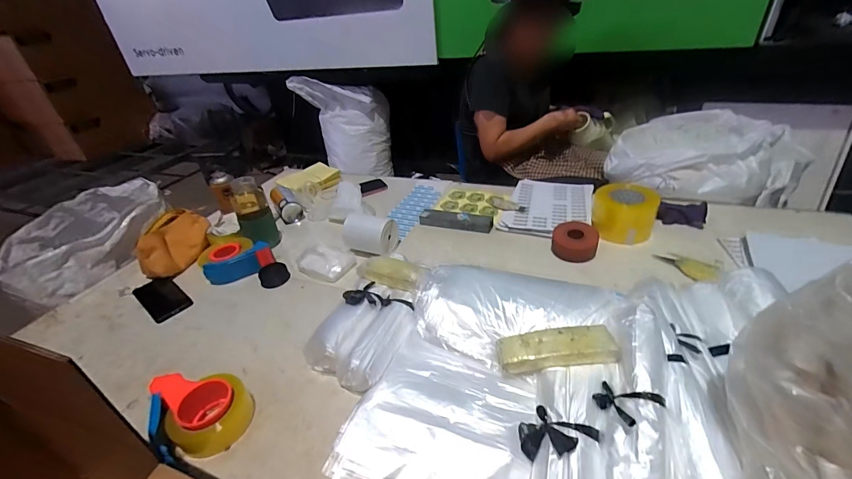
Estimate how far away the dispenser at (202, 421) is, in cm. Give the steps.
Edge pixels: (150, 393), (251, 393)
Real span across the line of sight ~ 16.1 cm
Span in the image = 251 - 150 = 101 px
Focal length ~ 370 px
Depth = focal length * real span / span in the image = 370 * 16.1 / 101 = 59.0 cm
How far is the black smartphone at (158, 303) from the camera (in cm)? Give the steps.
Edge pixels: (150, 280), (178, 314)
Real span across the line of sight ~ 10.1 cm
Span in the image = sqrt((178 - 150)**2 + (314 - 280)**2) = 44 px
Depth = focal length * real span / span in the image = 370 * 10.1 / 44 = 84.9 cm
